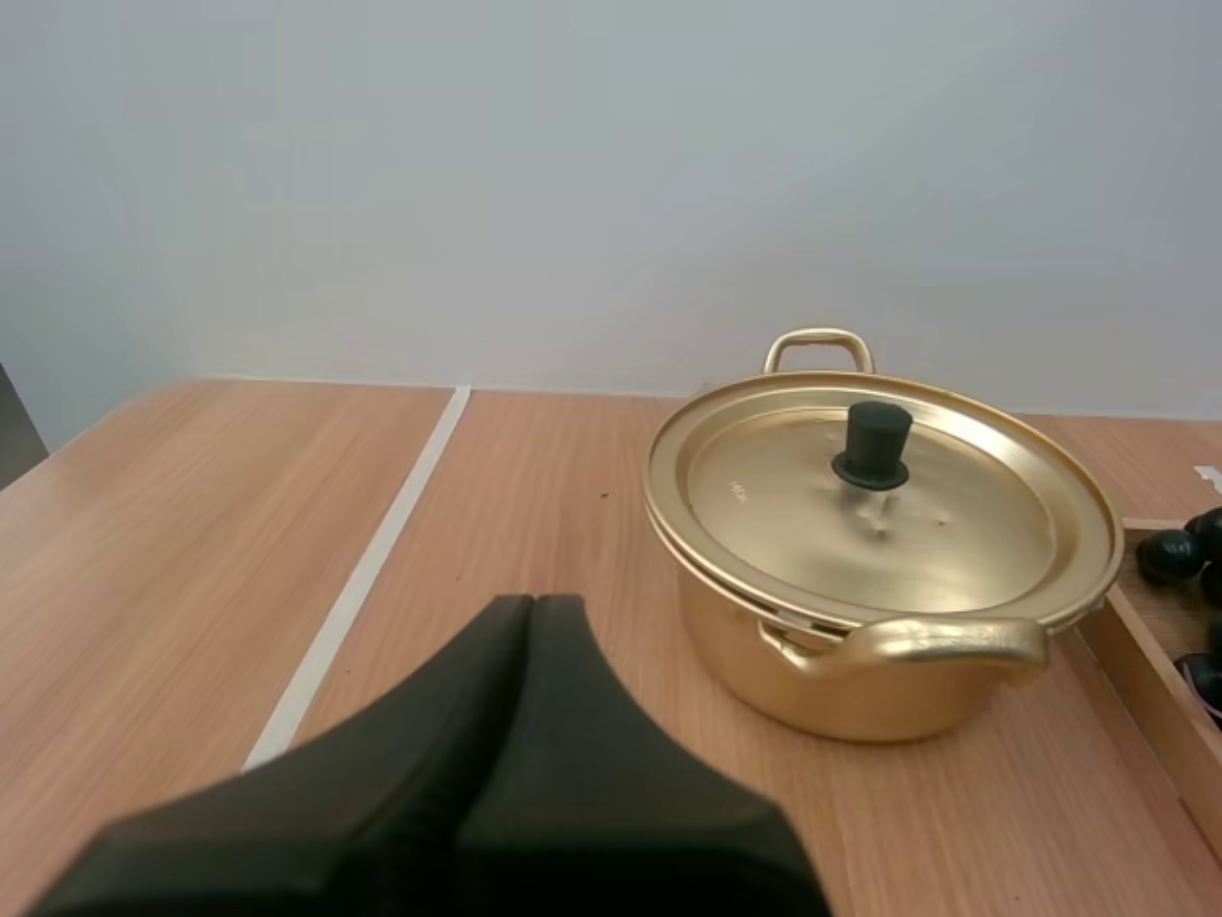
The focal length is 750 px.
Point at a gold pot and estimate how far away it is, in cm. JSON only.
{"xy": [886, 574], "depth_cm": 23.6}
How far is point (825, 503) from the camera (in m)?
0.265
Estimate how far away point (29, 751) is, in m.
0.258
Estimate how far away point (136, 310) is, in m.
0.493
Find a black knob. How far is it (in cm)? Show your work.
Location: (875, 444)
Endpoints: (869, 487), (875, 400)
Size in pixels = √((875 - 869)² + (487 - 400)²) = 87 px
Real size ≈ 3.2 cm
Depth = focal length · real size / size in pixels = 750 · 3.2 / 87 = 27.6 cm
